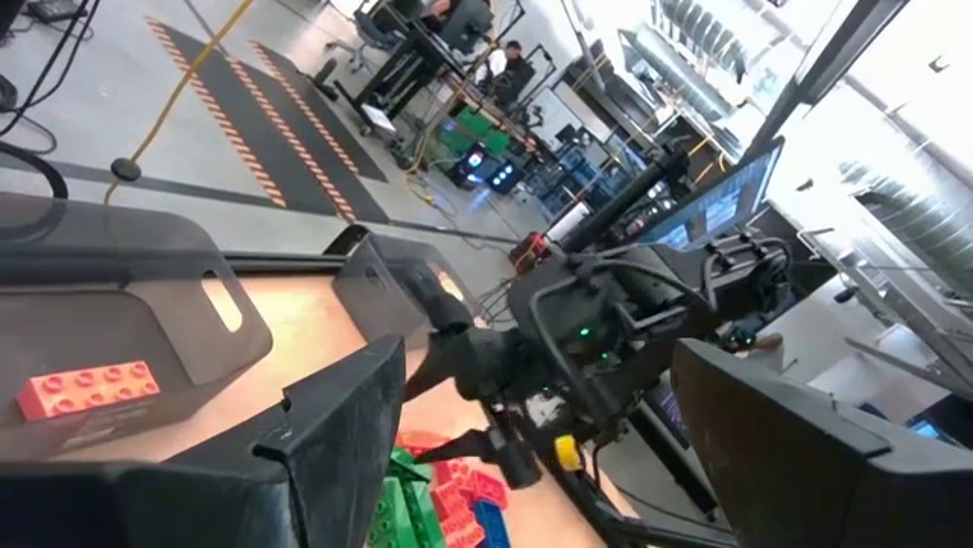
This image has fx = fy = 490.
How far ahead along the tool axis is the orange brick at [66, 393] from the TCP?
Along the tool axis, the orange brick at [66, 393] sits beyond the tool tip by 15.8 cm.
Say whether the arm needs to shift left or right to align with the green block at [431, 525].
With respect to the fingers, the green block at [431, 525] is located on the left.
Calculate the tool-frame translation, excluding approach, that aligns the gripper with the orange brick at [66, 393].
In the tool frame, pointing the fingers straight at the orange brick at [66, 393] calls for a shift of 26.9 cm left and 11.2 cm down.
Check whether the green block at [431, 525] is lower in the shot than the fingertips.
Yes.
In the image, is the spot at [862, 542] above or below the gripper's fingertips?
In the image, the spot at [862, 542] is below the gripper's fingertips.
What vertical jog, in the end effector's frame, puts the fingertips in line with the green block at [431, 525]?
The TCP, moving up or down in the gripper's own frame to center on the green block at [431, 525], needs to go 29.1 cm down.
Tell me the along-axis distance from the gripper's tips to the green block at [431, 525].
To be level with the green block at [431, 525], the gripper must still advance 23.0 cm.
